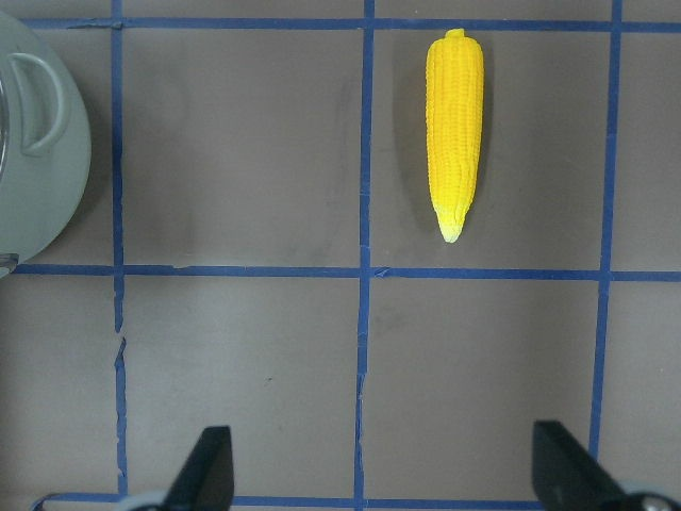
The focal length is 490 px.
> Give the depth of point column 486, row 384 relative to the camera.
49.6 cm.
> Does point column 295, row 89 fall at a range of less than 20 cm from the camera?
No.
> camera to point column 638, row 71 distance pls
46.8 cm.
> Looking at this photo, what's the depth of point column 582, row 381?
49.5 cm.
